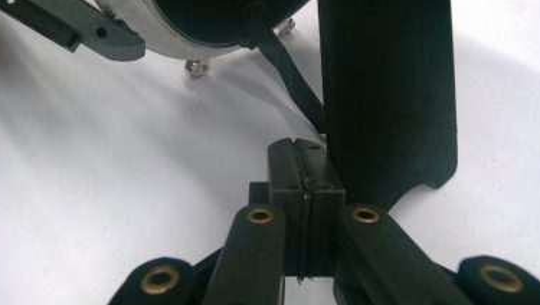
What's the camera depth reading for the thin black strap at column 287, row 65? 13.6 cm.
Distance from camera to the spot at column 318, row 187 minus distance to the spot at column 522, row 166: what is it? -6.4 cm.
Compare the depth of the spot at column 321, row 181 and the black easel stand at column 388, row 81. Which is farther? The black easel stand at column 388, row 81.
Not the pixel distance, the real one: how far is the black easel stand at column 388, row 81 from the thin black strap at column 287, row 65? 4.7 cm.
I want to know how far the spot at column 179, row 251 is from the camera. 11.7 cm.
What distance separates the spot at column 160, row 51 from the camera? 11.7 cm.
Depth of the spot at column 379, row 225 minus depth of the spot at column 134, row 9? -2.9 cm.
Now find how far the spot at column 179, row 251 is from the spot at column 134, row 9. 8.4 cm.
